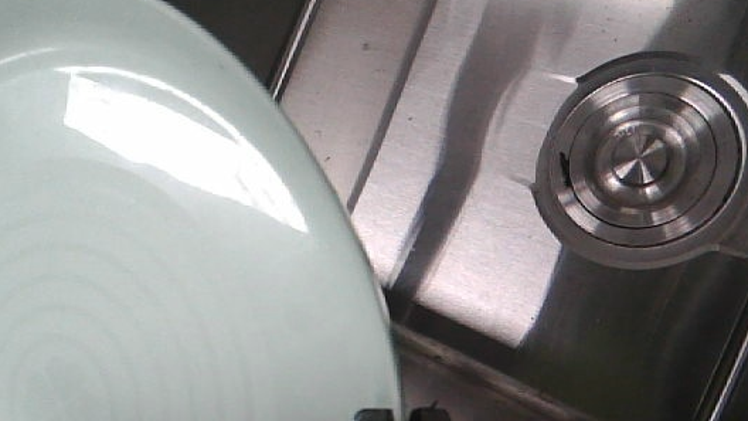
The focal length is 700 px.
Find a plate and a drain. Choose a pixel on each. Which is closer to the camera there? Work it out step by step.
Plate: pixel (170, 329), depth ≈ 14.9 cm
Drain: pixel (642, 158), depth ≈ 41.7 cm
Comparison: 14.9 < 41.7
Answer: plate
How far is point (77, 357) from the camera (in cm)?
15.8
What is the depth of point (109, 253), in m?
0.15
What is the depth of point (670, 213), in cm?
40.7
